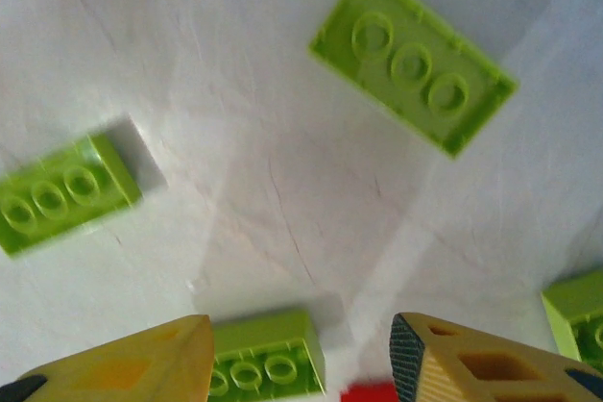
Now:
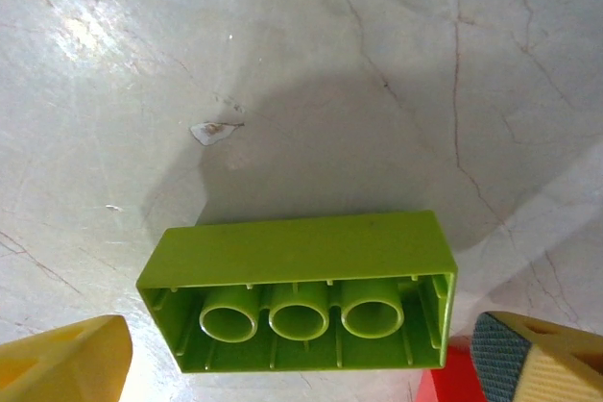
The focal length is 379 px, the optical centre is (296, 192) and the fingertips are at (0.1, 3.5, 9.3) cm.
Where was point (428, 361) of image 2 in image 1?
[315, 390]
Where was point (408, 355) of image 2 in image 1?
[305, 389]
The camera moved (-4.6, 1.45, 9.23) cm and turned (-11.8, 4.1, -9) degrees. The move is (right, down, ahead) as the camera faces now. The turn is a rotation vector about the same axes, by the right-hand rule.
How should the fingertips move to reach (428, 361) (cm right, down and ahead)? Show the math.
Match in image 1: (315, 390)
Lens distortion: small
Corrected for the turn = (315, 390) rotated by (11.8, -4.1, 9) degrees = (264, 298)
Disparity in x = 264 - 428 = -164 px
Pixels from centre = 264 - 296 = -32 px
Depth = (focal length * move right - pixels from centre * move ahead) / disparity = (379 * (-4.6) - (-32) * 9.23) / (-164) = (-1743.4 - (-295.36)) / (-164) = -1448.04 / (-164) = 8.8 cm
Right of the camera = (x - centre x) * depth / focal length = (428 - 296) * 8.8 / 379 = 3.1 cm
Down from the camera = (y - centre y) * depth / focal length = (361 - 192) * 8.8 / 379 = 3.9 cm
Offset = (right, down, depth) - fingertips = (3.1, 3.9, 8.8) - (0.1, 3.5, 9.3) = (3.0, 0.4, -0.5) cm
Would closing now pinch that exact spot? maybe
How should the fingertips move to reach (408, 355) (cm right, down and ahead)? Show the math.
Match in image 1: (305, 389)
Lens distortion: small
Corrected for the turn = (305, 389) rotated by (11.8, -4.1, 9) degrees = (255, 296)
Disparity in x = 255 - 408 = -153 px
Pixels from centre = 255 - 296 = -41 px
Depth = (focal length * move right - pixels from centre * move ahead) / disparity = (379 * (-4.6) - (-41) * 9.23) / (-153) = (-1743.4 - (-378.43)) / (-153) = -1364.97 / (-153) = 8.9 cm
Right of the camera = (x - centre x) * depth / focal length = (408 - 296) * 8.9 / 379 = 2.6 cm
Down from the camera = (y - centre y) * depth / focal length = (355 - 192) * 8.9 / 379 = 3.8 cm
Offset = (right, down, depth) - fingertips = (2.6, 3.8, 8.9) - (0.1, 3.5, 9.3) = (2.5, 0.3, -0.4) cm
Would closing now pinch that exact spot? maybe
